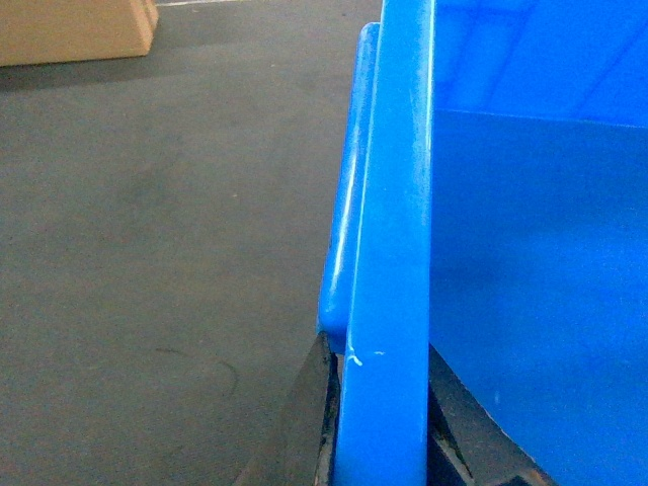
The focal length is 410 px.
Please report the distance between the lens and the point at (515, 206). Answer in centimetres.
around 27.5 centimetres
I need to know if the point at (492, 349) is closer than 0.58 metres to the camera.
yes
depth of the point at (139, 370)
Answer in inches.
around 14.8 inches
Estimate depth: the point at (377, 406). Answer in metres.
around 0.067 metres
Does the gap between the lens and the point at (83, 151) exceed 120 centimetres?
no
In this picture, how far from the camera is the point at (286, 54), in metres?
around 0.878 metres
